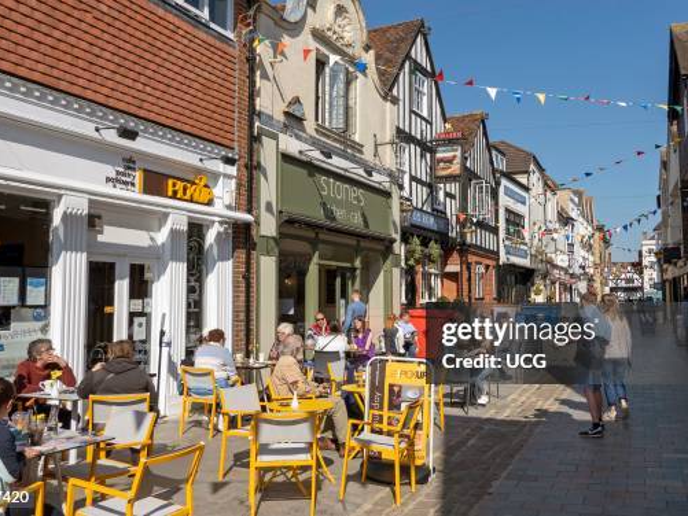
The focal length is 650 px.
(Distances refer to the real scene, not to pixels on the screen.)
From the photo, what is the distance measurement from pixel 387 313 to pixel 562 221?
40340 millimetres

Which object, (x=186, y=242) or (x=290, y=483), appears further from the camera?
(x=186, y=242)

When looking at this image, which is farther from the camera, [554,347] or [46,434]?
[554,347]

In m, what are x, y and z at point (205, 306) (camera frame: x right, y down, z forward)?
(-2.25, 0.79, 10.56)

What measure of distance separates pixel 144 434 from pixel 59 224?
12.3 ft

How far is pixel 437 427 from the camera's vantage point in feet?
28.4

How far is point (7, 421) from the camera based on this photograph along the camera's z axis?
172 inches

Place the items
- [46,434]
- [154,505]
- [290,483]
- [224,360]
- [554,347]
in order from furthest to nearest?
[554,347] > [224,360] > [290,483] > [46,434] > [154,505]

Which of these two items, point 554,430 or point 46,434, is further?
point 554,430

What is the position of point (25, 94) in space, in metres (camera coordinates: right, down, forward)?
(-3.54, -1.82, 7.26)

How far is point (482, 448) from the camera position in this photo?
754 cm

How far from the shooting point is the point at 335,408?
7097mm

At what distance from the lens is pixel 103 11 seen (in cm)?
845

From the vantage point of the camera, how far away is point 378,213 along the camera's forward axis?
16413 millimetres

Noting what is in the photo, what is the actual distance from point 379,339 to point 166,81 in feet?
24.9

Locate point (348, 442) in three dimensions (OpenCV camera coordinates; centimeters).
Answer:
(4, 161, 566)

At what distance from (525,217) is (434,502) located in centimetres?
3418

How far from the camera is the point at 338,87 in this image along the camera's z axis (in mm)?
14615

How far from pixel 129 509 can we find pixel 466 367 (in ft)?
23.1

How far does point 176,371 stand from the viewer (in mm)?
9628

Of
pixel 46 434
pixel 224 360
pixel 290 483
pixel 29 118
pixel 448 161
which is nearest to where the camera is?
pixel 46 434

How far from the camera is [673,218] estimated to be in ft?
107

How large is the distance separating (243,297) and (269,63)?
14.2ft
